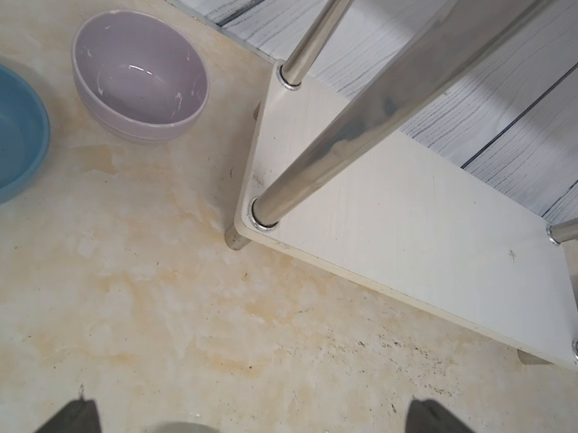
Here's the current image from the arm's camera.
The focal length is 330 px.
Along where the gripper points, the separation between its tips and the smaller lilac bowl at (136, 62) is 287 mm.
The horizontal offset in the image from the tool tip to the smaller lilac bowl is 101 mm left.
